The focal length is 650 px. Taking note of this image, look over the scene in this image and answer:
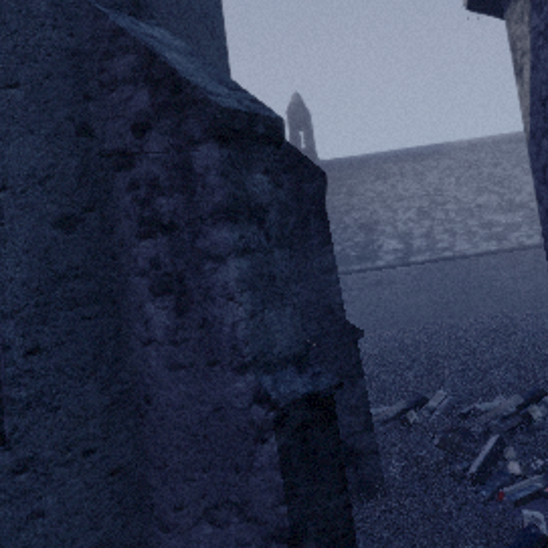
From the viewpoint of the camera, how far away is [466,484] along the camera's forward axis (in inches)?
305

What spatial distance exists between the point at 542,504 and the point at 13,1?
7302 millimetres

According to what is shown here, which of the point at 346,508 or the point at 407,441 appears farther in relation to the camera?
the point at 407,441

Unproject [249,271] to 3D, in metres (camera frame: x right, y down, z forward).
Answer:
(-0.13, -0.04, 4.22)

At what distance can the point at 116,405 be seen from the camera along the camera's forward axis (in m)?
4.72

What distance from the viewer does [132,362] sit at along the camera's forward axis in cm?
473

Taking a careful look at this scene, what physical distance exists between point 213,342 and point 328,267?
348 cm

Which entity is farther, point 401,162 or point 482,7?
point 401,162

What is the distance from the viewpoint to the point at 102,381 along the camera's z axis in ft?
15.4

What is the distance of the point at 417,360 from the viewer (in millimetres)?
16329

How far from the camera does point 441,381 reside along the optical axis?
13781mm

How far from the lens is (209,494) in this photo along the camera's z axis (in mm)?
4396

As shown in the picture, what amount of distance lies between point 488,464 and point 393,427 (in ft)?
7.38

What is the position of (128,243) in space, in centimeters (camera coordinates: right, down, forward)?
(-98, -24, 465)

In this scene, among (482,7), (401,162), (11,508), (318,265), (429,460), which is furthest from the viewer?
(401,162)

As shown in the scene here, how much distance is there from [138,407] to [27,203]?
5.18ft

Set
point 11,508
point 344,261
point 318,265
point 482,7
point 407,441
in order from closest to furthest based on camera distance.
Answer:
point 11,508, point 318,265, point 407,441, point 482,7, point 344,261

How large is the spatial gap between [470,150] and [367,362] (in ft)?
64.7

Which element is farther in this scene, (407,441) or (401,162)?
(401,162)

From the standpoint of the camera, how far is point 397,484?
795 centimetres

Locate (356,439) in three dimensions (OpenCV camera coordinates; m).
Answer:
(0.99, 1.83, 7.58)

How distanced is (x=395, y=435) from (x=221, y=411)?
6342 millimetres

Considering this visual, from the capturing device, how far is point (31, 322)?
4492 millimetres
